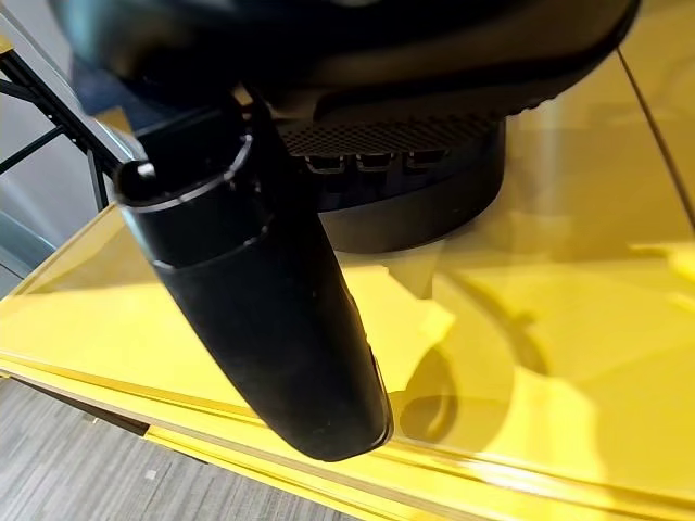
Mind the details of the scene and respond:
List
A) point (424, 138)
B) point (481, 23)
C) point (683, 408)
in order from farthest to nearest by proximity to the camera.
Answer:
1. point (683, 408)
2. point (424, 138)
3. point (481, 23)

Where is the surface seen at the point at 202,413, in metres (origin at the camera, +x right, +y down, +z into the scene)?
(-0.080, 0.080, 0.183)

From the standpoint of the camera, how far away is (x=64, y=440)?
48.21 inches

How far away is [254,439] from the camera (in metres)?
0.157

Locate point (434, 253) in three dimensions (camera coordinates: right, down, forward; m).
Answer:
(0.053, -0.010, 0.198)

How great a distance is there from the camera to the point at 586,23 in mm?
44

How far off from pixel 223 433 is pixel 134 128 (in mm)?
156

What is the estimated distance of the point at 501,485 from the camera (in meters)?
0.113

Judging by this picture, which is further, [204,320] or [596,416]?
[596,416]

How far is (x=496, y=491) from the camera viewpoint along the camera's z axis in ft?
0.370

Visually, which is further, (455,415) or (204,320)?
(455,415)

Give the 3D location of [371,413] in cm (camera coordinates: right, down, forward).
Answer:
(0.6, 3.4, 7.9)

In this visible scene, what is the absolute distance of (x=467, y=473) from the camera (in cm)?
11.8

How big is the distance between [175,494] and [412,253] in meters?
1.022

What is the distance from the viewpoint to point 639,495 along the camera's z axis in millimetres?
100

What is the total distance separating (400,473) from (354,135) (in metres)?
0.123

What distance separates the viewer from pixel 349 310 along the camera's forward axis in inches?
2.82

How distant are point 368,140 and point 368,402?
0.194ft

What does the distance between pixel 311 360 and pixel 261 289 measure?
19 mm

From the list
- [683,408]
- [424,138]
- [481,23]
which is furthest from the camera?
[683,408]

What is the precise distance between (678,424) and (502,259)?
0.094 meters

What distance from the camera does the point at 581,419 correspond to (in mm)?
117

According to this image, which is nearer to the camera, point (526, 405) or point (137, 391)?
point (526, 405)
